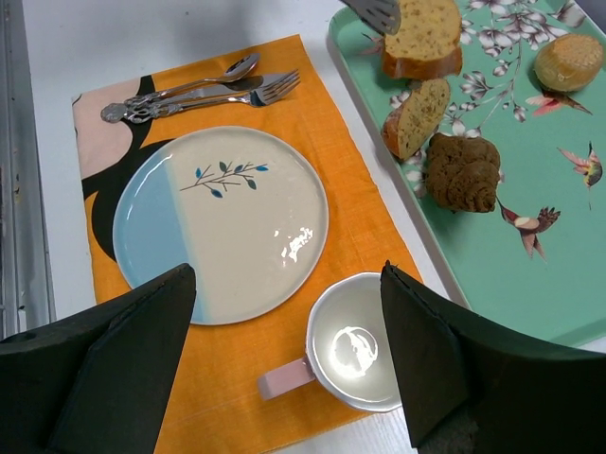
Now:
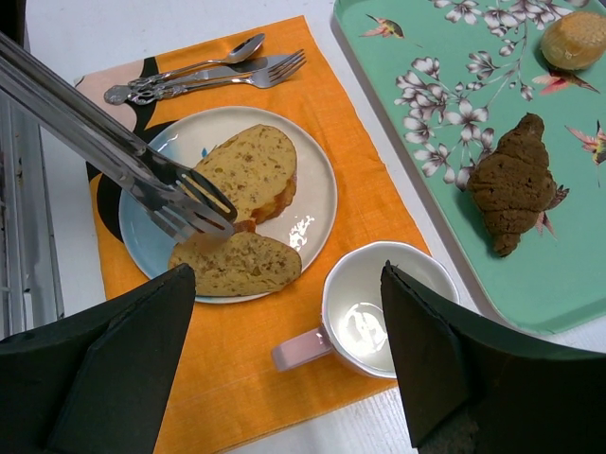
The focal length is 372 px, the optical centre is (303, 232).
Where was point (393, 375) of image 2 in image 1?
[373, 408]
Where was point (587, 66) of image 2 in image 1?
[580, 88]
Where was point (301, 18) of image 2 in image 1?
[296, 37]
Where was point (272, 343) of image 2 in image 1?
[261, 366]
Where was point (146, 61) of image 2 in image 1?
[142, 79]
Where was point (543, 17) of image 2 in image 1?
[538, 37]
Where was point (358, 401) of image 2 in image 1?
[346, 424]
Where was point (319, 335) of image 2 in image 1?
[304, 363]
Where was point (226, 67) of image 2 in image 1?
[222, 86]
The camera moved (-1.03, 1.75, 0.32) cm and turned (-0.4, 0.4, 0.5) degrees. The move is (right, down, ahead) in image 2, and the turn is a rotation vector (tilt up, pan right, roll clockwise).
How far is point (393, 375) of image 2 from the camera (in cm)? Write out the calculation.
Same point in image 1: (373, 408)
Lens distortion: small
Corrected for the turn = (373, 408) rotated by (0.4, -0.4, -0.5) degrees = (372, 404)
Disparity in y = 404 − 375 = 29 px
Pixels from centre = 404 − 232 = 172 px
Depth = (focal length × move down − pixels from centre × move ahead) / disparity = (372 × 1.75 − 172 × 0.32) / 29 = (651 − 55.04) / 29 = 595.96 / 29 = 20.6 cm
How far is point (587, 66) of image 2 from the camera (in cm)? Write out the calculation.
Same point in image 1: (580, 88)
Lens distortion: small
Corrected for the turn = (580, 88) rotated by (0.4, -0.4, -0.5) degrees = (575, 83)
Disparity in y = 83 − 66 = 17 px
Pixels from centre = 83 − 232 = -149 px
Depth = (focal length × move down − pixels from centre × move ahead) / disparity = (372 × 1.75 − (-149) × 0.32) / 17 = (651 − (-47.68)) / 17 = 698.68 / 17 = 41.1 cm
